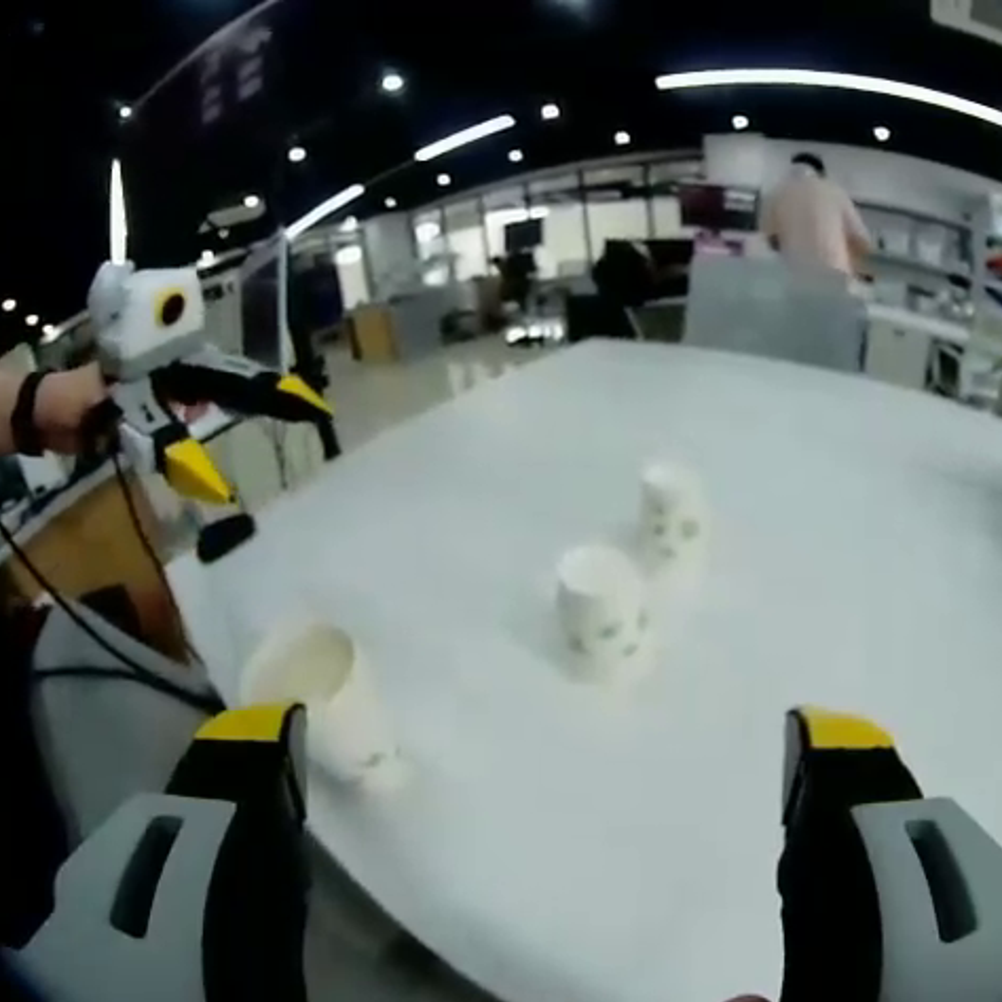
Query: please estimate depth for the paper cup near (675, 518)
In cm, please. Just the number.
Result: 35.1
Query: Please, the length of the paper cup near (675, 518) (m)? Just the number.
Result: 0.088
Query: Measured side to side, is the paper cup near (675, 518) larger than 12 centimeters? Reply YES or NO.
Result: NO
